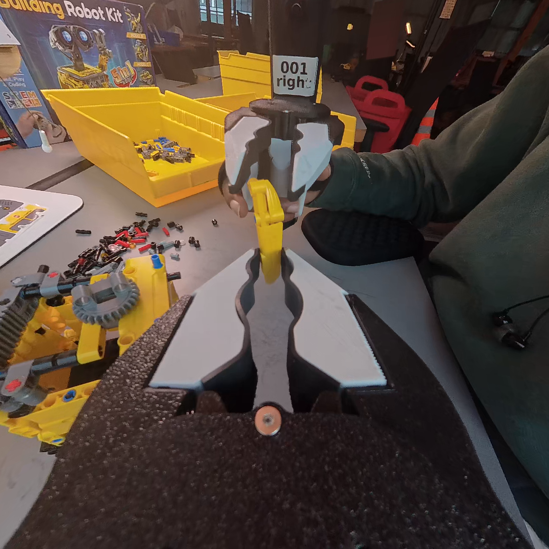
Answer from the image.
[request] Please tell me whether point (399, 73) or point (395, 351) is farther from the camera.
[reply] point (399, 73)
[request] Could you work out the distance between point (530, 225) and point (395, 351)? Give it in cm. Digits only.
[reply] 22
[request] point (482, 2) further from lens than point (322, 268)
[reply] yes
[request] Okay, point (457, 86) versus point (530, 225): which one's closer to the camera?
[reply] point (530, 225)
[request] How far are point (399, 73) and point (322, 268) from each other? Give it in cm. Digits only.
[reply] 540
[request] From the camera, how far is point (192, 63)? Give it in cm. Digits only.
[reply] 103
